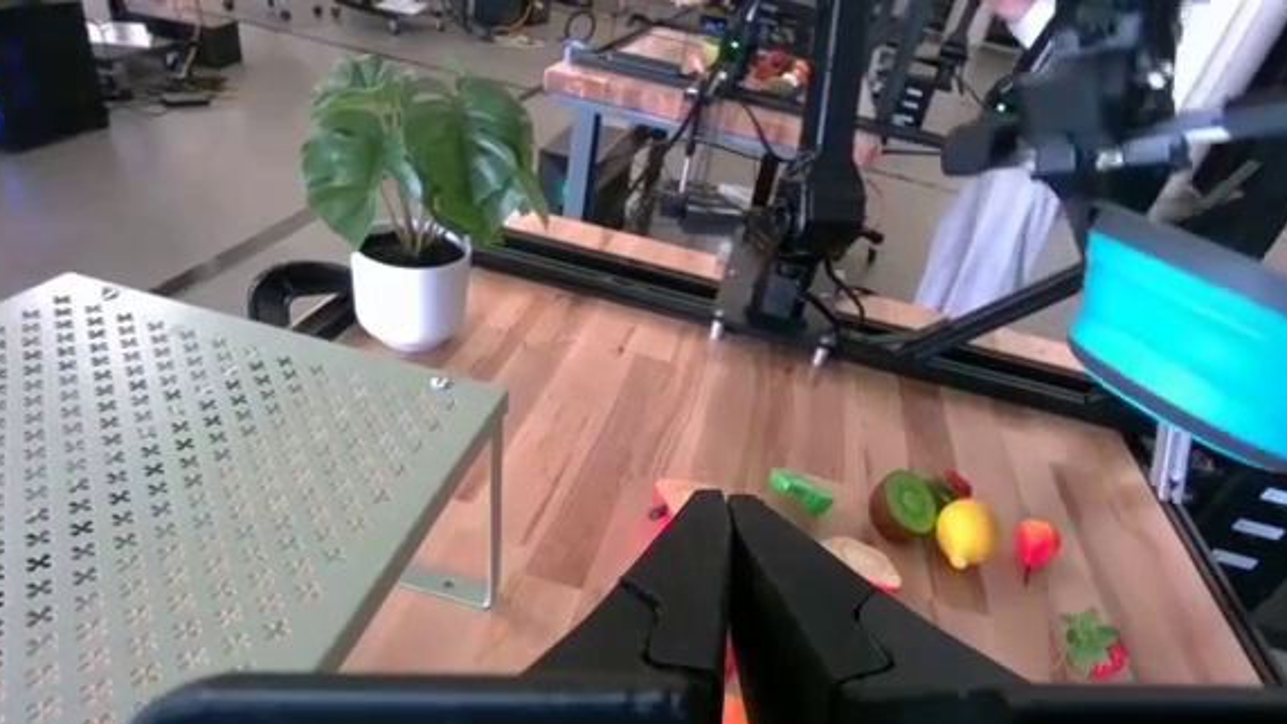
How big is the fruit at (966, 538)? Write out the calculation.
True size ≈ 4.7 cm
Opposite edges: (966, 500), (966, 565)
Size in the image = 565 - 500 = 65 px
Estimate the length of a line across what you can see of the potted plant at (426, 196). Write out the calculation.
True size ≈ 14.7 cm
Opposite edges: (321, 217), (531, 176)
Size in the image = sqrt((531 - 321)^2 + (217 - 176)^2) = 214 px
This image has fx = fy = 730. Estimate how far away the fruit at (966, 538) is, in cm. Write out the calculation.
Distance = focal length * true size / size in the image = 730 * 4.7 / 65 = 52.8 cm
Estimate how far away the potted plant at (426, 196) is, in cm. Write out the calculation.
Distance = focal length * true size / size in the image = 730 * 14.7 / 214 = 50.1 cm
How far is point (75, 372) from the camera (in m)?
0.298
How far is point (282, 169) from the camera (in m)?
3.427
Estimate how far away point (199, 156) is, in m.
3.383
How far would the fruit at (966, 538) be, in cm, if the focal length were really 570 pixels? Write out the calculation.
Distance = focal length * true size / size in the image = 570 * 4.7 / 65 = 41.2 cm
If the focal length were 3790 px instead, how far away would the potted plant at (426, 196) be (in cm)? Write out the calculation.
Distance = focal length * true size / size in the image = 3790 * 14.7 / 214 = 260.3 cm
